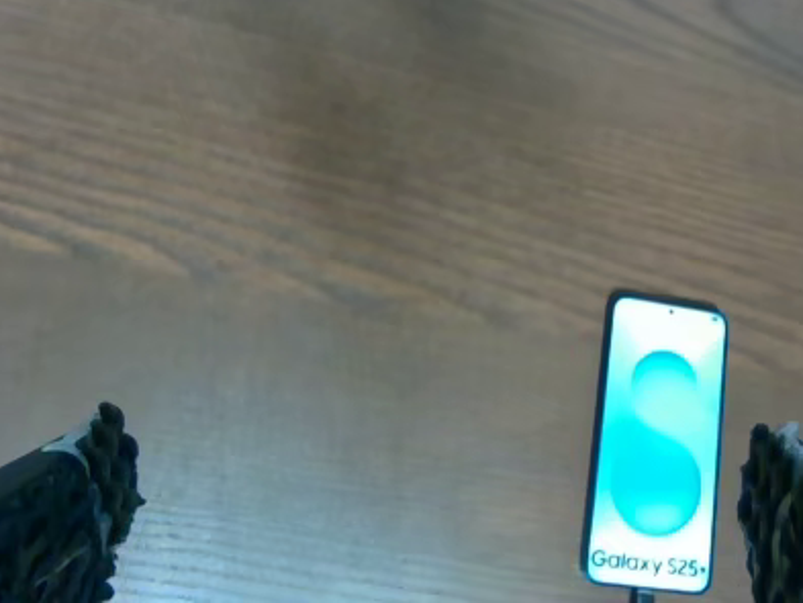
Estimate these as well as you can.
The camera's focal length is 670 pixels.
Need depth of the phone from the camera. 375 millimetres
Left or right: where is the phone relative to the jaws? right
